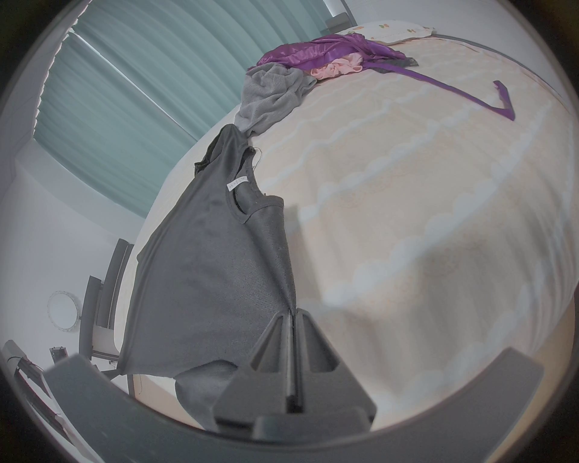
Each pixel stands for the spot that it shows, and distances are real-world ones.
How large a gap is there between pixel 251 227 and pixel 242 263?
3.5 centimetres

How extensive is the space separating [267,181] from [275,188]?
2.3 cm

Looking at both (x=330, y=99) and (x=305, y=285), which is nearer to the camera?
(x=305, y=285)

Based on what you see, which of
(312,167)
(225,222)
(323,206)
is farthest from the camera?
(225,222)

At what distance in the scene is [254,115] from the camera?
264mm

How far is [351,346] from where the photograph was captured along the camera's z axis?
0.255ft

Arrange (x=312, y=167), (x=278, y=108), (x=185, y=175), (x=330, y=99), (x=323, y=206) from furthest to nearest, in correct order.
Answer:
(x=185, y=175)
(x=278, y=108)
(x=330, y=99)
(x=312, y=167)
(x=323, y=206)

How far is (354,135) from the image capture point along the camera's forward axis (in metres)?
0.154

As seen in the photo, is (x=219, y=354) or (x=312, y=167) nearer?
(x=219, y=354)

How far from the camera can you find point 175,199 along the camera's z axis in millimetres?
454

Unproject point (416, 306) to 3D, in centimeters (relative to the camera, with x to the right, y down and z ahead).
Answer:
(7.2, 4.3, 6.9)

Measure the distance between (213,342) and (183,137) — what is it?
5.951 ft

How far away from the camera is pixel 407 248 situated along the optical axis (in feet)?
0.279

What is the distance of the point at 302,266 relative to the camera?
0.394ft

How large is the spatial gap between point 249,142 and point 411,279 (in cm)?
35.5

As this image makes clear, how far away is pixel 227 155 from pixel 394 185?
29.8cm

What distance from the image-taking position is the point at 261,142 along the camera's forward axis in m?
0.271

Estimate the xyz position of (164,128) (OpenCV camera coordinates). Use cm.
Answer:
(-122.7, -101.4, 108.7)

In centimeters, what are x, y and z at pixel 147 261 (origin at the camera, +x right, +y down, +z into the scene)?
(-35.6, 7.5, 30.2)

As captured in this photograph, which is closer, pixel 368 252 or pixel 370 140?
pixel 368 252

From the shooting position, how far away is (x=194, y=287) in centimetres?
16.9

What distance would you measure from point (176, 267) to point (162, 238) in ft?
0.553

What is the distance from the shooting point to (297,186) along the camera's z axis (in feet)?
0.541
